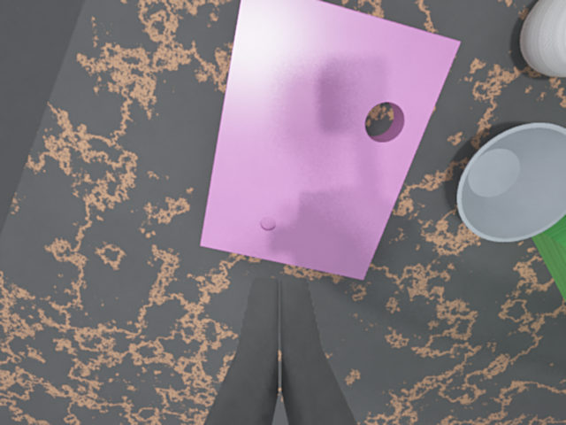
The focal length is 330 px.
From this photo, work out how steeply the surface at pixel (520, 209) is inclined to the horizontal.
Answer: About 56°.
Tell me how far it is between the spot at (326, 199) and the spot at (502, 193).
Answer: About 149 mm.
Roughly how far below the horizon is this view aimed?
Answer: About 67°.
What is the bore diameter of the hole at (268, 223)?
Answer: About 13 mm.
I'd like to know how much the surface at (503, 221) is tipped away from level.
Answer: About 57°.
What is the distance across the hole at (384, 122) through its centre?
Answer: About 28 mm.
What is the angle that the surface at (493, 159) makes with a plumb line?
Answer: About 90°.
